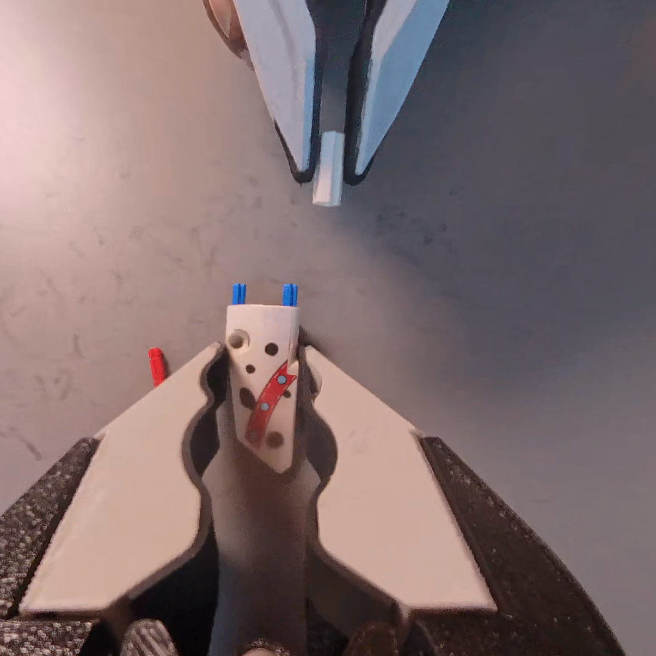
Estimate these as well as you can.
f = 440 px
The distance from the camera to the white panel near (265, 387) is 141mm.
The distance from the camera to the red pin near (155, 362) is 142mm.
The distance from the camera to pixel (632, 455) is 162mm.
